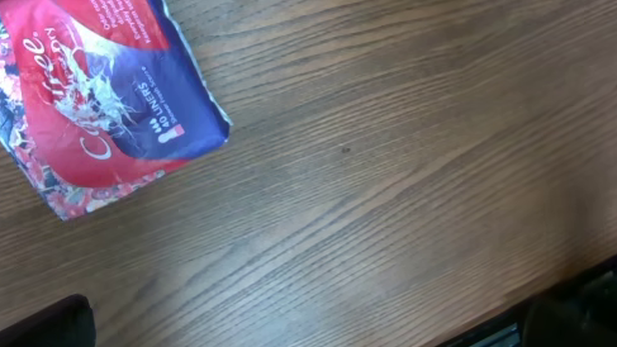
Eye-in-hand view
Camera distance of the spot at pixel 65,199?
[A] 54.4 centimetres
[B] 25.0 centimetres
[B]
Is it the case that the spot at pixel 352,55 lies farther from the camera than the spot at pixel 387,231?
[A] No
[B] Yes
[A]
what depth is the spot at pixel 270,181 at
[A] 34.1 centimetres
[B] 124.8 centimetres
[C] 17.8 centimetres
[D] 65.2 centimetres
[A]
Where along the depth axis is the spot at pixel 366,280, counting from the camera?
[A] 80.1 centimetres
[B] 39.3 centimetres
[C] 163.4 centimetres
[B]
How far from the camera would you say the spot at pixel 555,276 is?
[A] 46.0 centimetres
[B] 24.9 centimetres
[A]
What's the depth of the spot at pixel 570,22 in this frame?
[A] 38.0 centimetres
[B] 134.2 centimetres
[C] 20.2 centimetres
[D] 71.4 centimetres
[A]
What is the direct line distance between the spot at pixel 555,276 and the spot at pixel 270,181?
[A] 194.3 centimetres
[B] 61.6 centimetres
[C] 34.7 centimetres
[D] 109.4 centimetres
[C]
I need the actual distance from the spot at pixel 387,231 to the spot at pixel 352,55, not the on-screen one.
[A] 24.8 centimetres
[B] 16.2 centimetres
[B]
